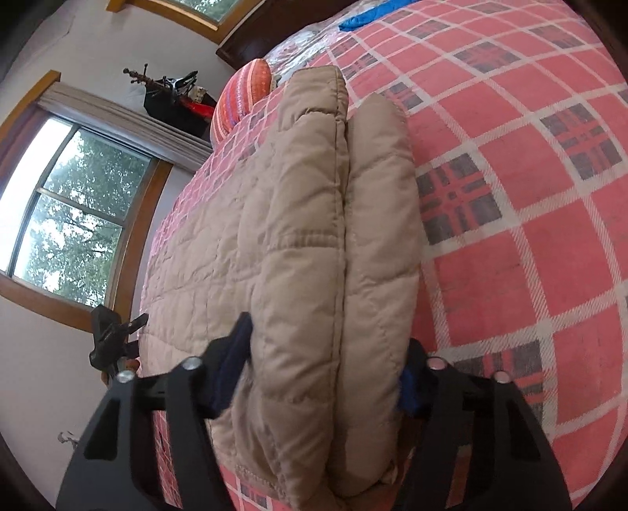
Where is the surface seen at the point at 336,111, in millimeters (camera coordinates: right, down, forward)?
(11, -76, 108)

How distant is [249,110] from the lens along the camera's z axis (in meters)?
0.989

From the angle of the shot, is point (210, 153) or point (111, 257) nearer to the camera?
point (111, 257)

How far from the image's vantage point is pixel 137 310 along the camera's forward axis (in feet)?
4.115

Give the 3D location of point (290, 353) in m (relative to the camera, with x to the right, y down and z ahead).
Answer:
(-0.009, 0.034, 0.082)

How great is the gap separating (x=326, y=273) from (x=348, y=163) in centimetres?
5.3

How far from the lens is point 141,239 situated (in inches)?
54.23

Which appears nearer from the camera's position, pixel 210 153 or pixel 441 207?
pixel 441 207

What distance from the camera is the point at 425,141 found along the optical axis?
124 millimetres

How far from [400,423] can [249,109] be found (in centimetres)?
125.9

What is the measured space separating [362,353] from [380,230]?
0.046 meters

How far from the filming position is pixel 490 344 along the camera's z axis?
77 millimetres

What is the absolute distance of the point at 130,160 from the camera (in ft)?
4.831

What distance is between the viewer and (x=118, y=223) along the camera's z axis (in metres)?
1.324

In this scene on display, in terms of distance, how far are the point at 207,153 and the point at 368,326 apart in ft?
6.927

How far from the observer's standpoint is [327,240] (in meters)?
0.093

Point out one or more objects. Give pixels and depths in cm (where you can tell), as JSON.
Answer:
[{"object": "orange striped pillow", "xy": [243, 102], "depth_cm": 100.5}, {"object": "window", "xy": [70, 216]}, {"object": "blue cloth", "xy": [373, 15]}]
